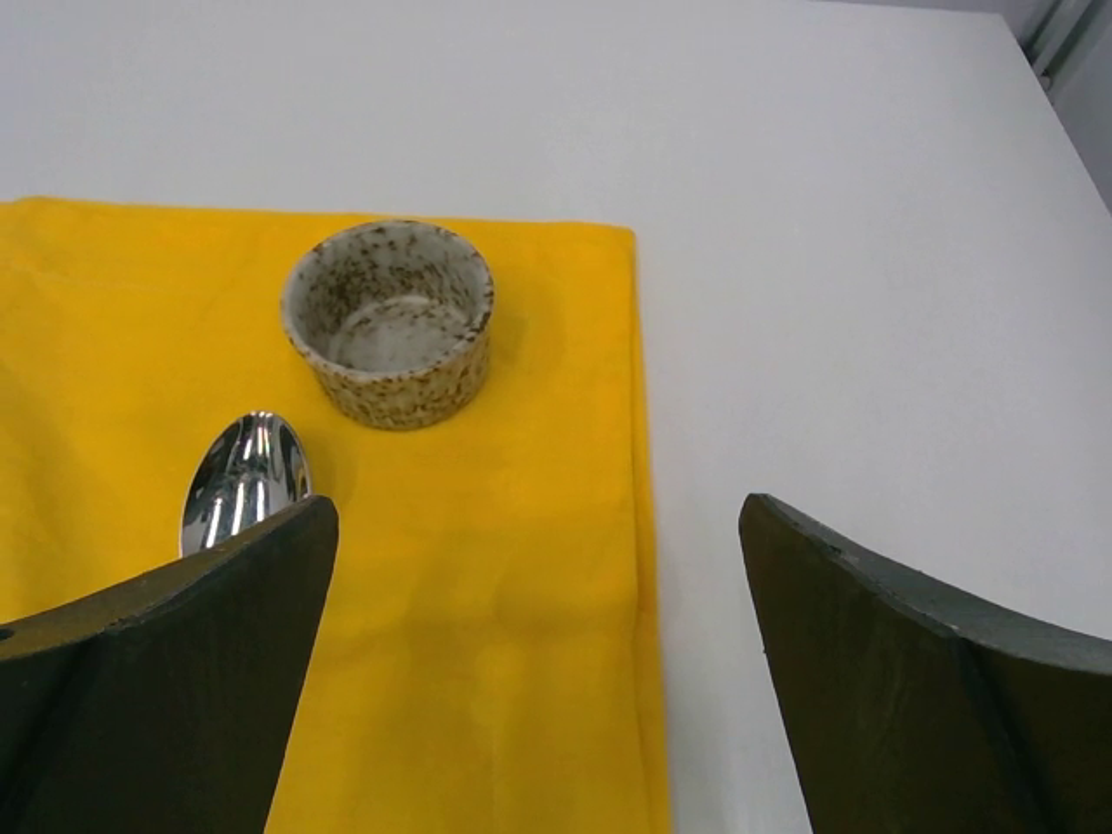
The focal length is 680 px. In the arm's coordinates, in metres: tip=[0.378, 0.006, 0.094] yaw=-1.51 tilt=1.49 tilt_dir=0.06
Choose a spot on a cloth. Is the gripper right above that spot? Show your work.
Cloth: at (480, 695)
Spot straight below the gripper: (535, 627)
Gap right in the picture ≈ -0.016 m
Gap up in the picture ≈ -0.021 m
Picture right, in the arm's axes = (cos(yaw), sin(yaw)) = (cos(-1.51), sin(-1.51)) = (0.061, -0.998)
Picture up, in the arm's axes = (-sin(yaw), cos(yaw)) = (0.998, 0.061)
Move = gap right × picture right + gap up × picture up = -0.016 × (0.061, -0.998) + (-0.021) × (0.998, 0.061) = (-0.022, 0.015) m
Goal = tip + move = (0.378, 0.006) + (-0.022, 0.015) = (0.356, 0.021) m
Distance to move = √((-0.022)² + 0.015²) = 0.027 m
Lined up (within 0.02 m)? 0.027 ≥ 0.02, so no
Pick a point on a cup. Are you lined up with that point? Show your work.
Cup: at (388, 304)
Spot straight below the gripper: (535, 627)
Gap right in the picture ≈ -0.061 m
Gap up in the picture ≈ 0.126 m
Picture right, in the arm's axes = (cos(yaw), sin(yaw)) = (cos(-1.51), sin(-1.51)) = (0.061, -0.998)
Picture up, in the arm's axes = (-sin(yaw), cos(yaw)) = (0.998, 0.061)
Move = gap right × picture right + gap up × picture up = -0.061 × (0.061, -0.998) + 0.126 × (0.998, 0.061) = (0.122, 0.069) m
Goal = tip + move = (0.378, 0.006) + (0.122, 0.069) = (0.500, 0.075) m
Distance to move = √(0.122² + 0.069²) = 0.140 m
Lined up (within 0.02 m)? 0.140 ≥ 0.02, so no
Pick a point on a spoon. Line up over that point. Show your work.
Spoon: at (252, 473)
Spot straight below the gripper: (535, 627)
Gap right in the picture ≈ -0.090 m
Gap up in the picture ≈ 0.040 m
Picture right, in the arm's axes = (cos(yaw), sin(yaw)) = (cos(-1.51), sin(-1.51)) = (0.061, -0.998)
Picture up, in the arm's axes = (-sin(yaw), cos(yaw)) = (0.998, 0.061)
Move = gap right × picture right + gap up × picture up = -0.090 × (0.061, -0.998) + 0.040 × (0.998, 0.061) = (0.034, 0.092) m
Goal = tip + move = (0.378, 0.006) + (0.034, 0.092) = (0.412, 0.098) m
Distance to move = √(0.034² + 0.092²) = 0.098 m
Lined up to begin with (within 0.02 m)? 0.098 ≥ 0.02, so no
